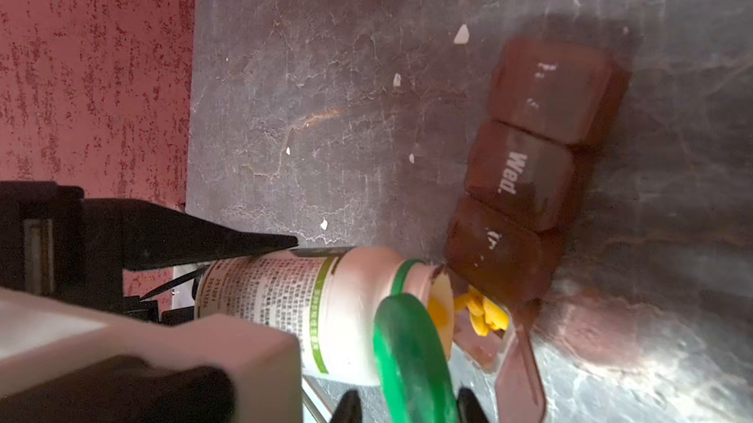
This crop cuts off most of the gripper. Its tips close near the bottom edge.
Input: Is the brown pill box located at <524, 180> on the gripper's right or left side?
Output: Right.
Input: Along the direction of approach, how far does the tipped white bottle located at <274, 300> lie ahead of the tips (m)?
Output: 0.054 metres.
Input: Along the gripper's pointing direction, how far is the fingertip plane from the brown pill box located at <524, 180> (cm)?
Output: 6.0 centimetres.
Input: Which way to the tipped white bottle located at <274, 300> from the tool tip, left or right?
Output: Left.
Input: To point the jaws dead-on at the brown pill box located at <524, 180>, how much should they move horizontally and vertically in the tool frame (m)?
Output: Right 0.044 metres and up 0.031 metres.
